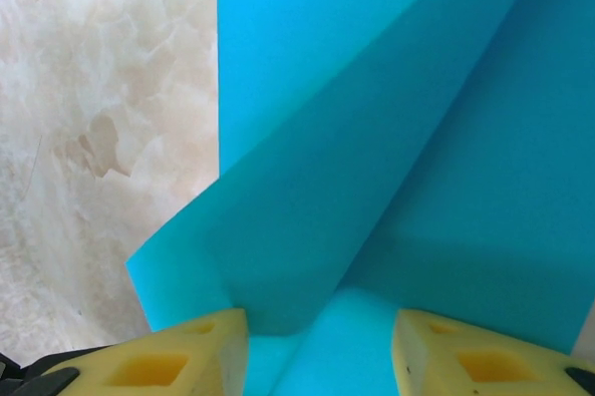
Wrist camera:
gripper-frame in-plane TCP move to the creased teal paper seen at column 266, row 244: left: 13 mm; up: 21 mm
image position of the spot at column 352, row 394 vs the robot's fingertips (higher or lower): lower
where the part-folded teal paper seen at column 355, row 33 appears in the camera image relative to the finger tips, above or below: above
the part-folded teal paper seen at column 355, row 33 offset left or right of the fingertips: right: 7 mm
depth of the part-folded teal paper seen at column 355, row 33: 81 mm
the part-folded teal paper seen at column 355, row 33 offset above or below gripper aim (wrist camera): up: 64 mm
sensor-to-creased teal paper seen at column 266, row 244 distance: 87 mm
